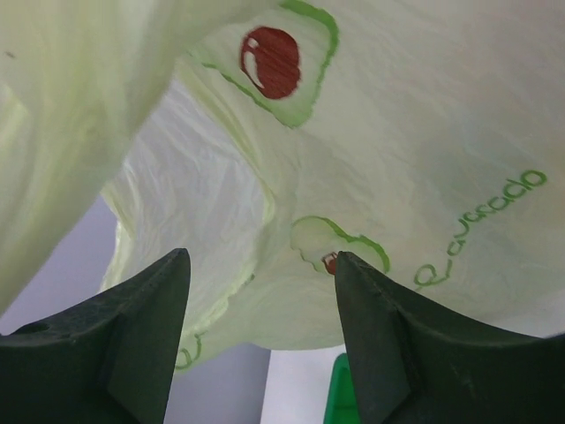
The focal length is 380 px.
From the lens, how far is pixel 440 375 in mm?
61

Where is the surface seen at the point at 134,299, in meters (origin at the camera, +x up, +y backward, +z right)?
(-0.021, -0.091, -0.036)

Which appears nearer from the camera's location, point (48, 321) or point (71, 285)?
point (48, 321)

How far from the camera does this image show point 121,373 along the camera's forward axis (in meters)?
0.077

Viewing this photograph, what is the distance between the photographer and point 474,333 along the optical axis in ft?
0.232

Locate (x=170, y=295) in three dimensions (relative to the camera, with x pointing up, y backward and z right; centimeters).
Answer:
(-2.6, -11.6, -3.4)

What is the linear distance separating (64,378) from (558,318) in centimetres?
26.4

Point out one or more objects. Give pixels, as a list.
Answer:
- printed bag [392, 150]

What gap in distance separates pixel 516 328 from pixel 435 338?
230 mm

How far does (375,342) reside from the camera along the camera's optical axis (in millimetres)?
95

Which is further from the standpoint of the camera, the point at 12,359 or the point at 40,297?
the point at 40,297

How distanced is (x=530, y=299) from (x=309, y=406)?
31.4 cm

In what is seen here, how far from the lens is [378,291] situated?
9.9 centimetres

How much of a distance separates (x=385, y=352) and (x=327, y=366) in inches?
14.96

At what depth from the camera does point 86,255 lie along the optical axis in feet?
1.698

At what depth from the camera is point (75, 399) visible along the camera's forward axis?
0.059m

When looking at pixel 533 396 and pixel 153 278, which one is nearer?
pixel 533 396

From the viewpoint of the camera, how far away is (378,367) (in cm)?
9.3
